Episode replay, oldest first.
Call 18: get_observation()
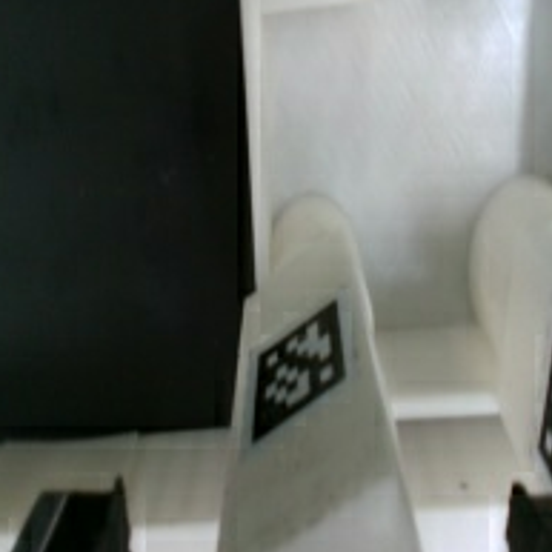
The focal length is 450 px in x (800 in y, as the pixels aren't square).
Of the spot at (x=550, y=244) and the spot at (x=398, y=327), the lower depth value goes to the spot at (x=550, y=244).
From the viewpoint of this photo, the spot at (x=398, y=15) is 5.3 inches away.
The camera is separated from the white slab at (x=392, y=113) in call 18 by 5.6 inches.
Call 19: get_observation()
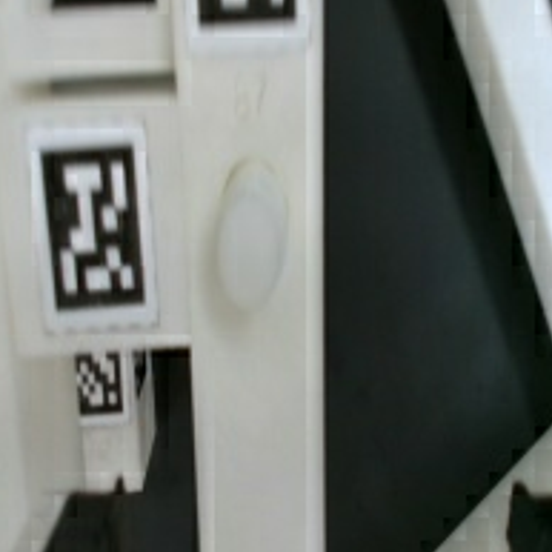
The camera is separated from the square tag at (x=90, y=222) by 3.9 inches.
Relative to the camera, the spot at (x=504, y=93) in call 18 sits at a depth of 5.5 inches.
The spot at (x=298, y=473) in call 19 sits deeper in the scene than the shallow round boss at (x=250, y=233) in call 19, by 1.0 inches.
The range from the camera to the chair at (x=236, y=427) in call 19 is 4.2 inches.
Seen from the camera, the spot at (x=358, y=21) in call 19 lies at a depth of 7.4 inches.
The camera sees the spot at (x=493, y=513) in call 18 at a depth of 5.7 inches.
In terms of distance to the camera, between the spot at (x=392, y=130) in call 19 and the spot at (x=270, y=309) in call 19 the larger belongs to the spot at (x=392, y=130) in call 19.
